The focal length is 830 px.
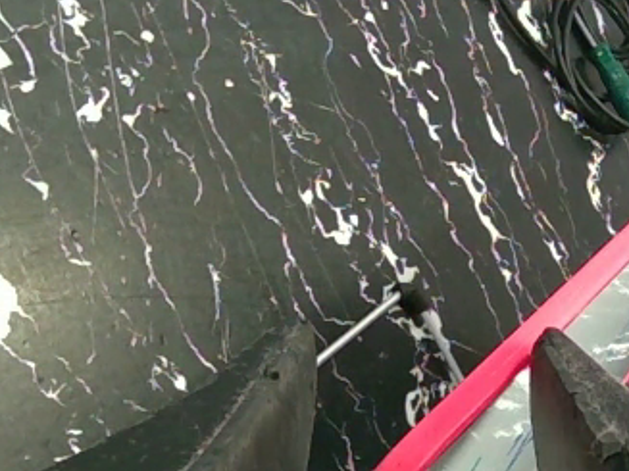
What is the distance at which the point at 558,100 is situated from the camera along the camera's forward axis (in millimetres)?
670

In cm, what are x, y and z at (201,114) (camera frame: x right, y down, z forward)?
(-5.6, -6.2, 44.0)

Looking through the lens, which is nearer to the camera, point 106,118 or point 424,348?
point 106,118

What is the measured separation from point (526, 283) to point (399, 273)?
0.409ft

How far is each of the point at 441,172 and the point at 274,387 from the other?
45.1 centimetres

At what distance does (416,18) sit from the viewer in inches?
22.75

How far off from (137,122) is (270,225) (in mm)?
86

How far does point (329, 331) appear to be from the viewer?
455 millimetres

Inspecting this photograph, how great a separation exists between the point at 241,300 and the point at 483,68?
295mm

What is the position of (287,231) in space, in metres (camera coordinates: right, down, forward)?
(-0.013, -0.002, 0.455)

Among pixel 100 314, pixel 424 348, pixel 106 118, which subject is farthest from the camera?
pixel 424 348

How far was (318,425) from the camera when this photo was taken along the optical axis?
1.422 ft

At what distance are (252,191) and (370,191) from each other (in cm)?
8.5

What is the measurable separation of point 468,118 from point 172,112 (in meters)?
0.24

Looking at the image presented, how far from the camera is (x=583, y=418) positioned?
0.308ft

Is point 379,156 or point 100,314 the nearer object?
point 100,314

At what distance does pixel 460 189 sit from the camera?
556mm

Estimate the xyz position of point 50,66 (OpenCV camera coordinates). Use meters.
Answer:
(-0.117, -0.077, 0.395)

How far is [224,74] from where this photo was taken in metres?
0.46

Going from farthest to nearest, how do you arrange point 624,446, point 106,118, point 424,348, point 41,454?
point 424,348 > point 106,118 > point 41,454 > point 624,446

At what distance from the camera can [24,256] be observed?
1.194 ft

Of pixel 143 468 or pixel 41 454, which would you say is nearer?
pixel 143 468

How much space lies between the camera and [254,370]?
0.386ft
